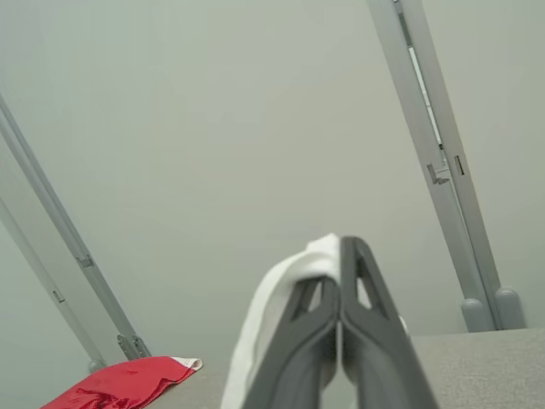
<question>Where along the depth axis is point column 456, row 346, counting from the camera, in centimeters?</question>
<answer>39.4 centimeters</answer>
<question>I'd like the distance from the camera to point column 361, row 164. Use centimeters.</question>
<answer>63.9 centimeters</answer>
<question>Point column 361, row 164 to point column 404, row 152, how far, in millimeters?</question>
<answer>64 millimeters</answer>
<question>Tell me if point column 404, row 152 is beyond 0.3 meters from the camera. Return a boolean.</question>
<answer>True</answer>
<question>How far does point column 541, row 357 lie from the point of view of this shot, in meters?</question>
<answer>0.340 meters</answer>
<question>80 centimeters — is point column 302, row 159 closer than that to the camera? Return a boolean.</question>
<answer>True</answer>
